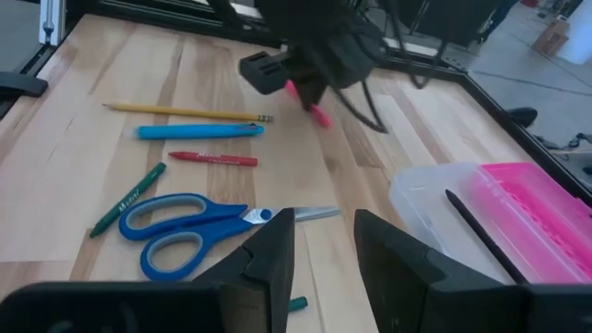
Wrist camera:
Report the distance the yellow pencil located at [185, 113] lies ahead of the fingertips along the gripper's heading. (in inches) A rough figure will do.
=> 10 in
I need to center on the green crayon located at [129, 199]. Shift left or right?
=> left
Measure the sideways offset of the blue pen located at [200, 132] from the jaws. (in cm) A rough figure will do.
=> left by 12 cm
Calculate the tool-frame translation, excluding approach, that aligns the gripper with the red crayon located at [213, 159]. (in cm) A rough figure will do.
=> left by 10 cm / down by 4 cm
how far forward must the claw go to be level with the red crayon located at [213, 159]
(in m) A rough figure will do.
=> 0.20 m
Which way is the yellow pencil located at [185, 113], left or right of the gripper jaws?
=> left
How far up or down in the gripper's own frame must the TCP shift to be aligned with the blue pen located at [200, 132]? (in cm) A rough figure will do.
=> down by 2 cm
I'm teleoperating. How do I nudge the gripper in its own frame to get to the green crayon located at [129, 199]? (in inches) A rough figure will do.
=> left by 6 in / down by 2 in / forward by 5 in
